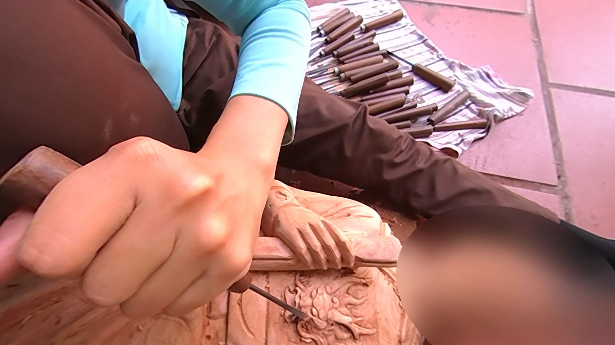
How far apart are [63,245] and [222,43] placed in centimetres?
38.5

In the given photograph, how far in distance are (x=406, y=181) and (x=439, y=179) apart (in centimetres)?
5.0

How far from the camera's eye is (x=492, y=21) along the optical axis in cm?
78.0

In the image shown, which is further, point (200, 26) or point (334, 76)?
point (334, 76)

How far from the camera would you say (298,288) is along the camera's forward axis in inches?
8.00

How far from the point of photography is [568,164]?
1.818ft

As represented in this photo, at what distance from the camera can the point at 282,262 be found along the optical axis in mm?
200

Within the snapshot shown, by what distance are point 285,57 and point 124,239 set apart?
0.589 feet

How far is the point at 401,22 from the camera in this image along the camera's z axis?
736mm

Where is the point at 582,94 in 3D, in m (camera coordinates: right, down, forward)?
(0.664, -0.188, 0.643)

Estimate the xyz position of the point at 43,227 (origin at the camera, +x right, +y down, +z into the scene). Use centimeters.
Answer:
(-7.6, 1.6, 7.6)

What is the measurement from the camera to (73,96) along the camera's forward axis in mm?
117

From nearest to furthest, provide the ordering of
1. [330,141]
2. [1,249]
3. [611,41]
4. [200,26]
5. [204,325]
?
[1,249] < [204,325] < [330,141] < [200,26] < [611,41]

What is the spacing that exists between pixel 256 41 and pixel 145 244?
188 mm

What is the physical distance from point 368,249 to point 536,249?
19.1 centimetres

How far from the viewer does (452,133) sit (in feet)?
1.830

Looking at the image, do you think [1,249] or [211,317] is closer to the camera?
[1,249]

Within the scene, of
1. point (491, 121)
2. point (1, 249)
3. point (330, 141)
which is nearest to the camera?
point (1, 249)

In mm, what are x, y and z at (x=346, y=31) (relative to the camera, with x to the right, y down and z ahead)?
(100, -365, 688)

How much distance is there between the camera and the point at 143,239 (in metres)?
0.092

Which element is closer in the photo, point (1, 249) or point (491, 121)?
point (1, 249)

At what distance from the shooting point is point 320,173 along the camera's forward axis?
1.332ft

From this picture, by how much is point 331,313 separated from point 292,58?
0.206 m
